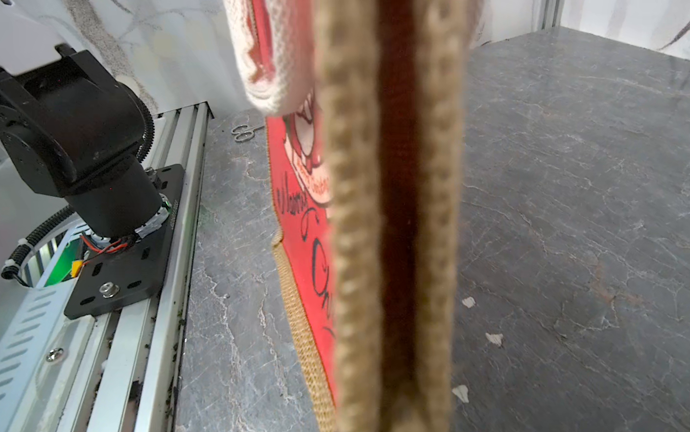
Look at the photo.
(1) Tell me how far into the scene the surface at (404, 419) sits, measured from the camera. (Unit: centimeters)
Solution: Its depth is about 6.0 centimeters.
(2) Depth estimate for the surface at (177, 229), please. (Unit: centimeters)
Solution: It's roughly 36.5 centimeters from the lens.
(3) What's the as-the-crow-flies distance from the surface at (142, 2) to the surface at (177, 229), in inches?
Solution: It comes to 14.9 inches.
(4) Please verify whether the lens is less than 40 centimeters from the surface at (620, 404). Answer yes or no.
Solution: Yes
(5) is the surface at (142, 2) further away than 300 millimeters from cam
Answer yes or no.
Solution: Yes
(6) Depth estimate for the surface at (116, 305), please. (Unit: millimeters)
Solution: Maybe 300 millimeters.
